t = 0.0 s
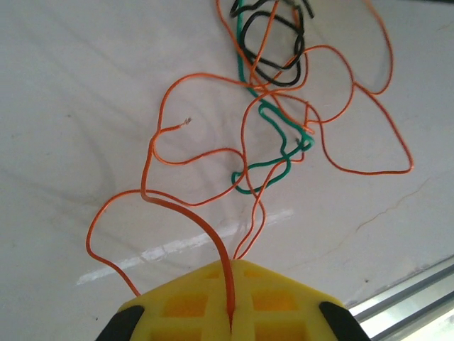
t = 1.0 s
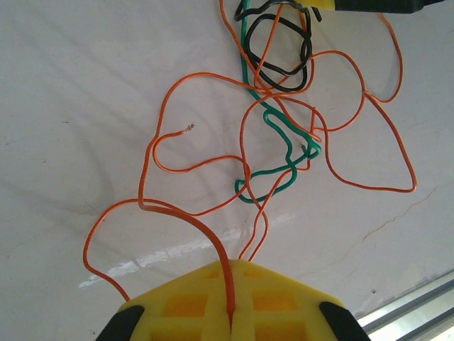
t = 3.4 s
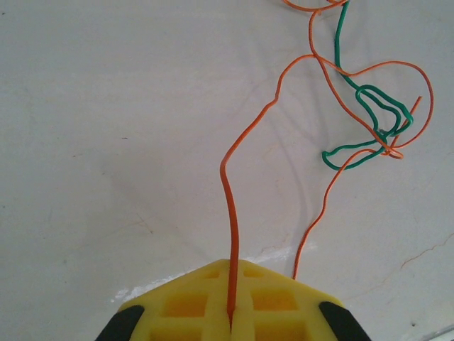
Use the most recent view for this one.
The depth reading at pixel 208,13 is 16 cm.
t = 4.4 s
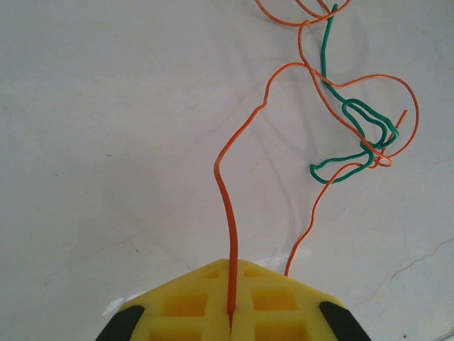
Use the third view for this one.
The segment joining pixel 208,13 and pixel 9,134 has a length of 12 cm.
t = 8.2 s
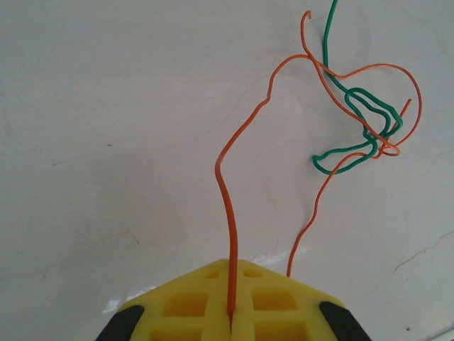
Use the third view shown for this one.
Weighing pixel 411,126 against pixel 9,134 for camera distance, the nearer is pixel 9,134.
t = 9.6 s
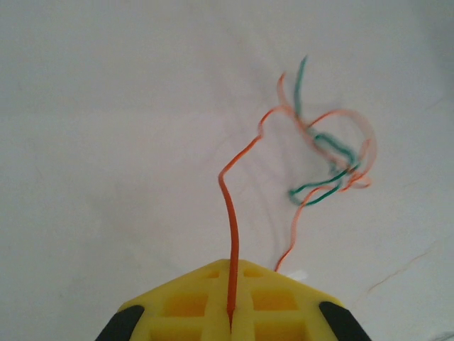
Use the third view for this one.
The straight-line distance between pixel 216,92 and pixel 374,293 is 18 cm.
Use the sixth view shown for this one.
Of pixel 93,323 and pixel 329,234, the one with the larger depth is pixel 329,234.
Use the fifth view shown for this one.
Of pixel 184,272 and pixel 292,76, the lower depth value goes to pixel 184,272.
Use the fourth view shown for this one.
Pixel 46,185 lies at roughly 14 cm from the camera.
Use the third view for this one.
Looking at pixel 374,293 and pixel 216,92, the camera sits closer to pixel 216,92.
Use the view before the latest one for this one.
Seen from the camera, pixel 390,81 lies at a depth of 21 cm.
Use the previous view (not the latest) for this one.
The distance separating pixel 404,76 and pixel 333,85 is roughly 7 cm.
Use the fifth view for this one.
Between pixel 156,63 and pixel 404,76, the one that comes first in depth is pixel 156,63.
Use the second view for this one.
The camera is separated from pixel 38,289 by 14 cm.
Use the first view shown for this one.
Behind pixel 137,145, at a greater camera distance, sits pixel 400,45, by 7 cm.
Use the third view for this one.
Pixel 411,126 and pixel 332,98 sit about 8 cm from each other.
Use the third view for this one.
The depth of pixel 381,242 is 21 cm.
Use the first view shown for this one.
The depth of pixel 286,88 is 19 cm.
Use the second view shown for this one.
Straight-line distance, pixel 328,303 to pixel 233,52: 15 cm.
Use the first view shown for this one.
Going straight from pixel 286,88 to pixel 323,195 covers 8 cm.
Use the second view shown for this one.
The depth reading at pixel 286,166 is 19 cm.
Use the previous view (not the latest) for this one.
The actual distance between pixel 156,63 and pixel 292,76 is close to 9 cm.
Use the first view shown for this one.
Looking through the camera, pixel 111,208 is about 15 cm away.
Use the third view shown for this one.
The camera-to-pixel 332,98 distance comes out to 19 cm.
